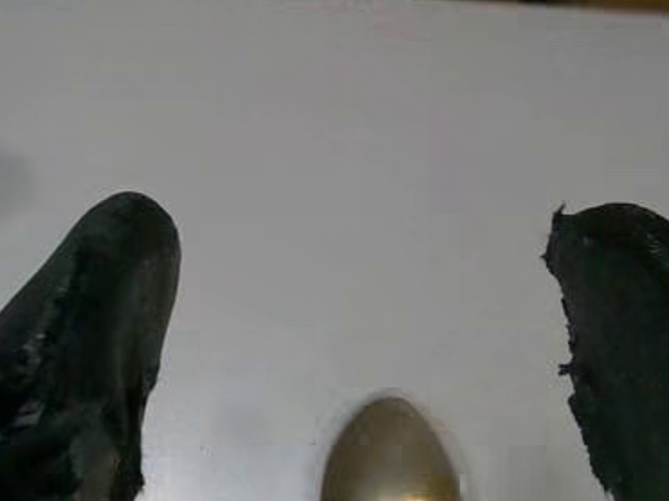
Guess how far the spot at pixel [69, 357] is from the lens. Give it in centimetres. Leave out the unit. 6.7
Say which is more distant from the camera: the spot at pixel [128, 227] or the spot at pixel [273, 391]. spot at pixel [273, 391]
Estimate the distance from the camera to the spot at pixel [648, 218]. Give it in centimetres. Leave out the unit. 8.8
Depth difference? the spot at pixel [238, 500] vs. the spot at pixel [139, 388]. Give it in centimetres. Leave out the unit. 12.9
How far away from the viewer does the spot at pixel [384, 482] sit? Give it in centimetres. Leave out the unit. 22.0
